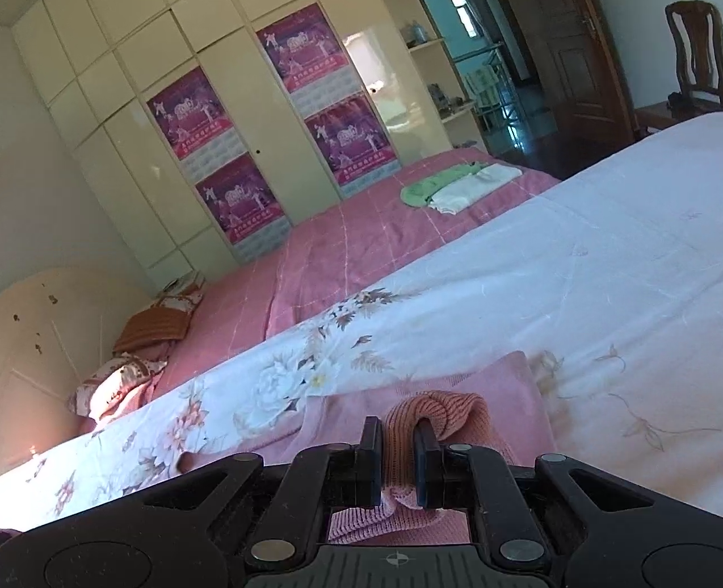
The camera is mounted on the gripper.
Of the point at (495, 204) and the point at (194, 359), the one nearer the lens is the point at (495, 204).
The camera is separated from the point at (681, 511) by 0.05 m.
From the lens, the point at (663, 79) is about 1.83 m away.
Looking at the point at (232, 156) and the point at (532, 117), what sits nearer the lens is the point at (232, 156).
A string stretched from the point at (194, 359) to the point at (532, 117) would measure 3.84 m.
